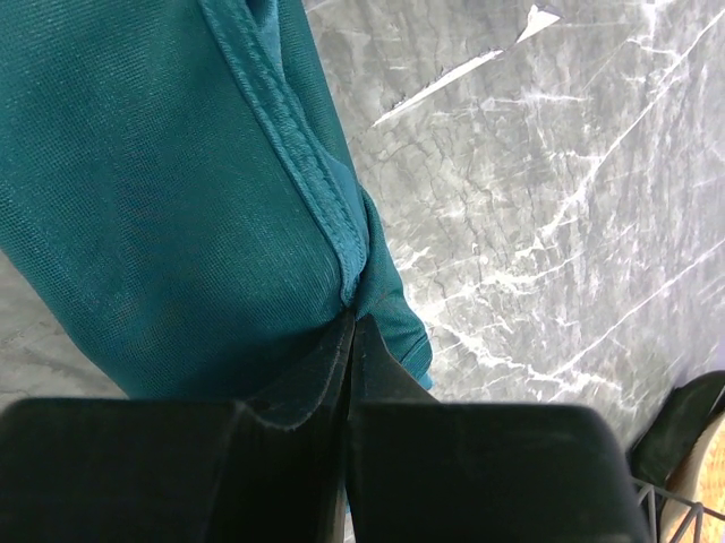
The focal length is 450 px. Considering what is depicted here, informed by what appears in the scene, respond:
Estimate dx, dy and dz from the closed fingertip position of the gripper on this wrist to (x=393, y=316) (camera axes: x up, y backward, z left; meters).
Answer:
(0.002, -0.003, -0.013)

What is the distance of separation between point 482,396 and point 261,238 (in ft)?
0.54

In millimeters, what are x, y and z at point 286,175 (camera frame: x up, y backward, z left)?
(23, -110, 21)

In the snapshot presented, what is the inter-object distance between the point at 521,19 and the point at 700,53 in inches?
6.82

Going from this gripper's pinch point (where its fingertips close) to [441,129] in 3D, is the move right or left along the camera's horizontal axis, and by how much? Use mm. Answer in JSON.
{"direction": "right", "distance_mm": 30}

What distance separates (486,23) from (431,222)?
2.85 inches

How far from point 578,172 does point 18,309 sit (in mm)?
227

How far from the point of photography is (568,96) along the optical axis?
19.7 centimetres

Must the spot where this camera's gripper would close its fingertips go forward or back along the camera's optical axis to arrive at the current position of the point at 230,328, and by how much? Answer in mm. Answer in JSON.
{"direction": "back", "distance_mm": 40}

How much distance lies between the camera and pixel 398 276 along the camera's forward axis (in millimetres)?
152

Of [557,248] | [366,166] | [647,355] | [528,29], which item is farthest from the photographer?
[647,355]

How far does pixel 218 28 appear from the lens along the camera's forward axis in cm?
9.6

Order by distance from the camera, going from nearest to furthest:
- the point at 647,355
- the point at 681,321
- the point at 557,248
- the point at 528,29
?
the point at 528,29 → the point at 557,248 → the point at 647,355 → the point at 681,321

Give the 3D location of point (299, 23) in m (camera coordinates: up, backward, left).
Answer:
(0.063, -0.113, 0.018)

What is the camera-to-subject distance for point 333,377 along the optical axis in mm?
90

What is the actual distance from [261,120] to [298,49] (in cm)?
2.4

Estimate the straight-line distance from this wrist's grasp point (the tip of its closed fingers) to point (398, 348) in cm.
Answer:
2.2

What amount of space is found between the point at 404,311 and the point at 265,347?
2.25 inches

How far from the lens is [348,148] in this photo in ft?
0.45

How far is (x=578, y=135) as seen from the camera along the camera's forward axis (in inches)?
8.30

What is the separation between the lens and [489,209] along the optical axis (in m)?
0.19

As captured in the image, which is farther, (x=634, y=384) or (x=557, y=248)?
(x=634, y=384)

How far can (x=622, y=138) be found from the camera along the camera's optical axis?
0.778 ft

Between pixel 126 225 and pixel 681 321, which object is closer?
pixel 126 225

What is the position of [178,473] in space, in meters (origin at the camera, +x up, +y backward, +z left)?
(-0.014, -0.031, 0.013)

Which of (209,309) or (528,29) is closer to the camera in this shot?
(209,309)

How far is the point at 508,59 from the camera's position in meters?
0.17
